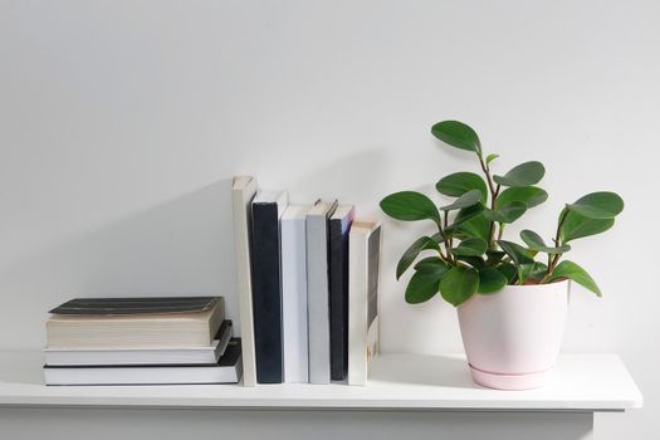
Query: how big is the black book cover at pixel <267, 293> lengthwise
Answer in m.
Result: 0.21 m
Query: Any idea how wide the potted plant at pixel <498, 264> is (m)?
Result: 0.26 m
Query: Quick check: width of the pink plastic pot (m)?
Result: 0.12 m
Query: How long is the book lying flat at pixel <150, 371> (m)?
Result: 0.23 m
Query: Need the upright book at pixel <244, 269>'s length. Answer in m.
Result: 0.24 m
